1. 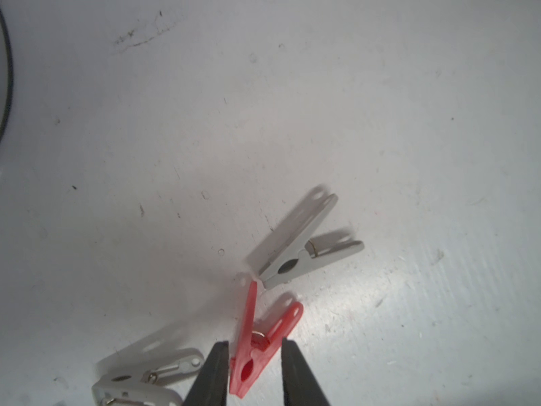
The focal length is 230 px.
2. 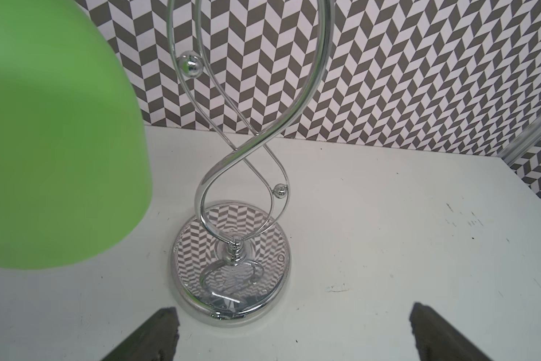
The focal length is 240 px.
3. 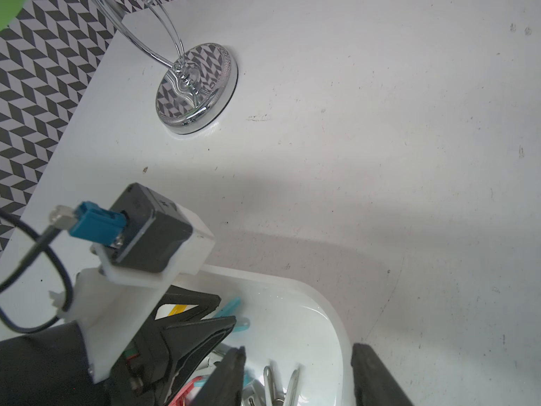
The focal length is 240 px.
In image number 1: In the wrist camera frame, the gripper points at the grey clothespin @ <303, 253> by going up.
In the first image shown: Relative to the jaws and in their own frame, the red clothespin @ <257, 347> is 0.011 metres right, 0.030 metres down and 0.018 metres forward.
